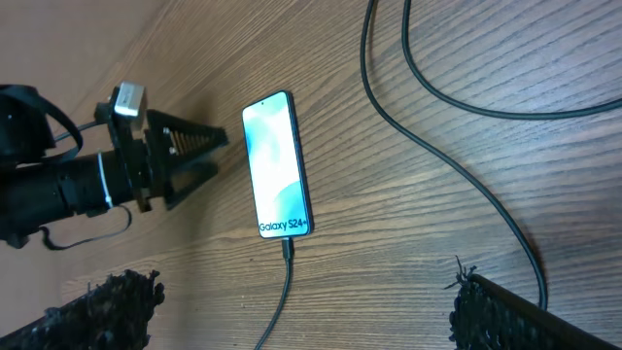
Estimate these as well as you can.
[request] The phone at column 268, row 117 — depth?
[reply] approximately 35.9 centimetres
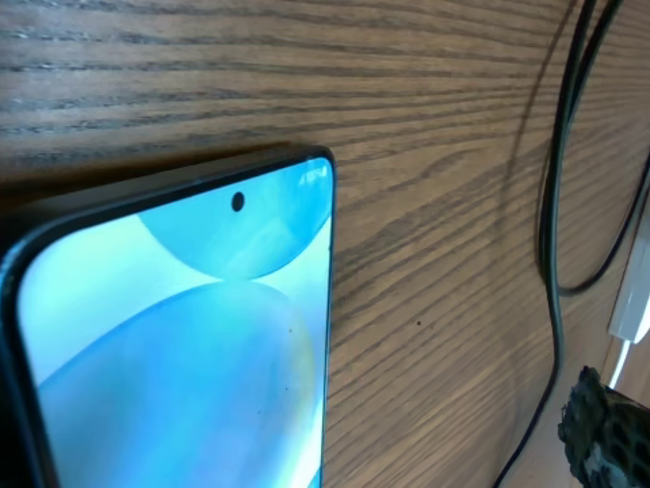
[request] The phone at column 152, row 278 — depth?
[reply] approximately 7.4 centimetres
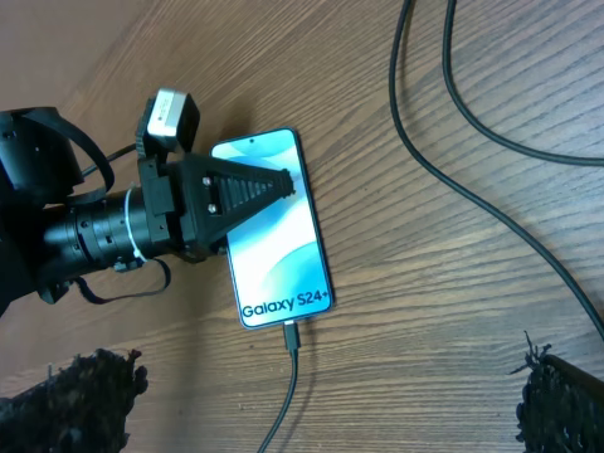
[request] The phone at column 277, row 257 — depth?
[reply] approximately 34.8 centimetres
